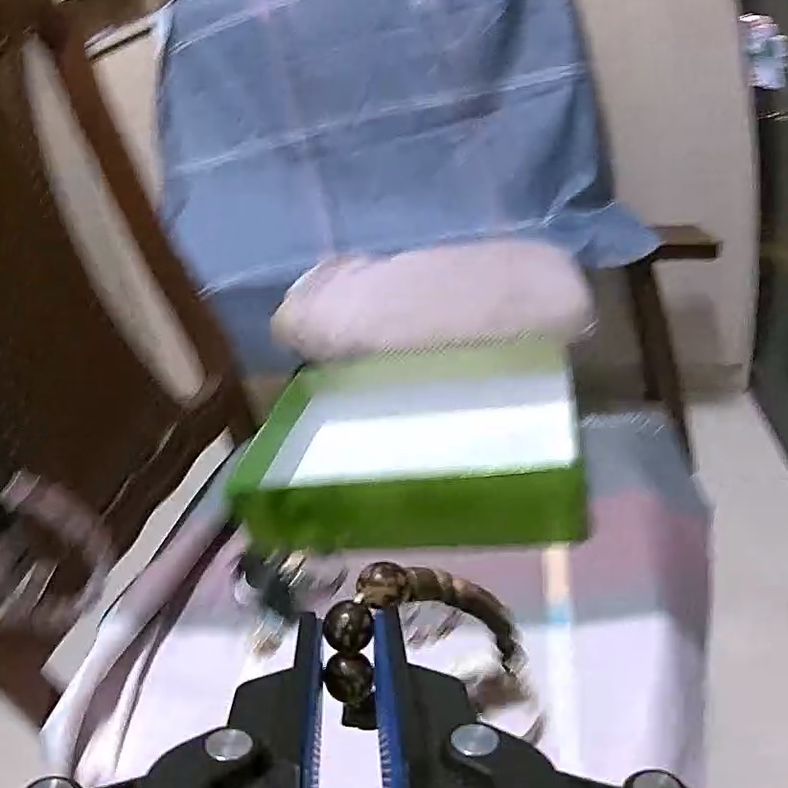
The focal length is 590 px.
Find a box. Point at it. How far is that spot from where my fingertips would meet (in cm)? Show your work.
Where the fingertips would meet: pixel (357, 643), depth ≈ 12.9 cm
Box: pixel (432, 448), depth ≈ 57.0 cm
Ahead = object depth - fingertip depth = 57.0 - 12.9 = 44.1 cm
Right of the fingertips ≈ 7.7 cm
Down from the fingertips ≈ -6.8 cm
Straight-line distance = √(ahead² + right² + down²) = √(44.1² + 7.7² + (-6.8)²) = 45.3 cm
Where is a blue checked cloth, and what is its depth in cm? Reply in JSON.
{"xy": [384, 93], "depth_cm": 100.2}
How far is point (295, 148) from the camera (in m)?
1.093
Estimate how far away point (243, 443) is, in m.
0.604
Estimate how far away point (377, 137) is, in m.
1.056
